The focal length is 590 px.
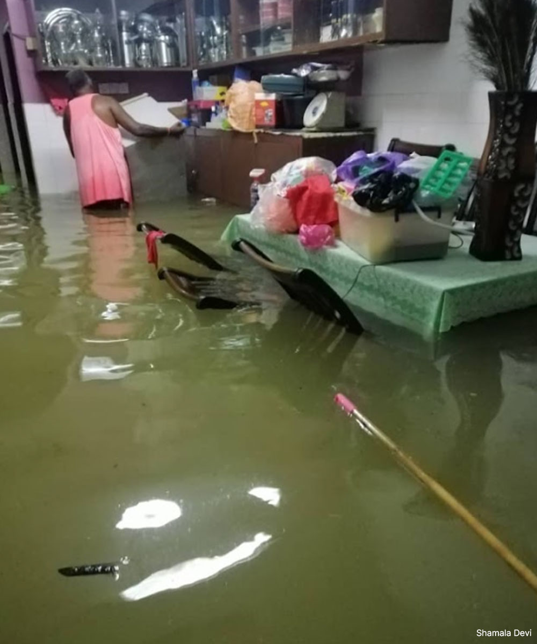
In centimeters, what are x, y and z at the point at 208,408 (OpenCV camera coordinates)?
(-18, 26, 175)

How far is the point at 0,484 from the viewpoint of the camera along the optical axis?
4.68 ft

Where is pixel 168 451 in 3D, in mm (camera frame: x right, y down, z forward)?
(-261, 337, 1543)

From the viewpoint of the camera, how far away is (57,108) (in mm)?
5629

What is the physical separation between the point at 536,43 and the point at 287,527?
178cm

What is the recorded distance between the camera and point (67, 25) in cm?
522

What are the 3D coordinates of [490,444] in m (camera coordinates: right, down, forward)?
(0.58, 0.32, 1.54)

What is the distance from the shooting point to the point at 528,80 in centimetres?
206

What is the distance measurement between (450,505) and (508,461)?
27 centimetres

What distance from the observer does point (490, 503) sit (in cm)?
133

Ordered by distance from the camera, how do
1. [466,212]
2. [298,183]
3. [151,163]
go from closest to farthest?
1. [298,183]
2. [466,212]
3. [151,163]

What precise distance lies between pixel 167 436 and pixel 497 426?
0.90 metres

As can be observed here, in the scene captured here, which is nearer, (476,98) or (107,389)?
(107,389)

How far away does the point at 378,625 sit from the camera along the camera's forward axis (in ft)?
3.43

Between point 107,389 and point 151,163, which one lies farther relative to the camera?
point 151,163

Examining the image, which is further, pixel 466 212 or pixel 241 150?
pixel 241 150

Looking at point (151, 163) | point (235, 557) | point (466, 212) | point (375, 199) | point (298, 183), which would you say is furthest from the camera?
point (151, 163)

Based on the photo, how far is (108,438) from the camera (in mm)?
1605

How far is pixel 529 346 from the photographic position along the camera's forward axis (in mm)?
2078

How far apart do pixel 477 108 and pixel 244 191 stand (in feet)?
6.67

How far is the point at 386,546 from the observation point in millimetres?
1220

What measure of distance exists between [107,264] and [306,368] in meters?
1.64

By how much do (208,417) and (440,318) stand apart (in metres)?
0.88
